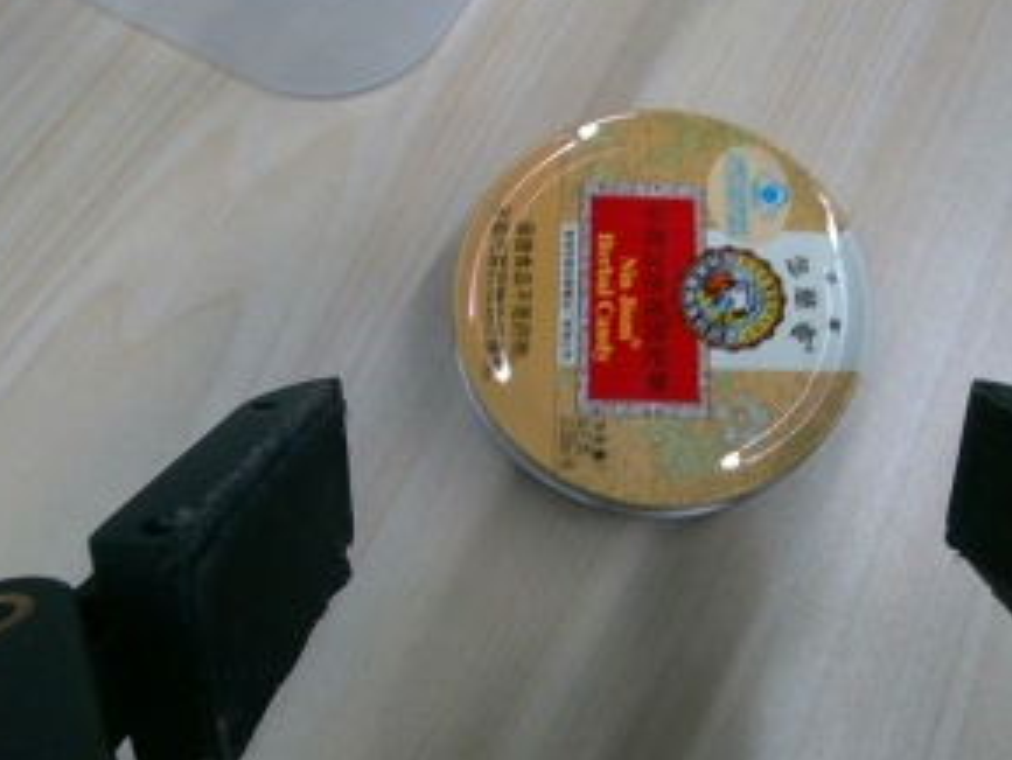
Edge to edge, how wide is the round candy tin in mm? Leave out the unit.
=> 68
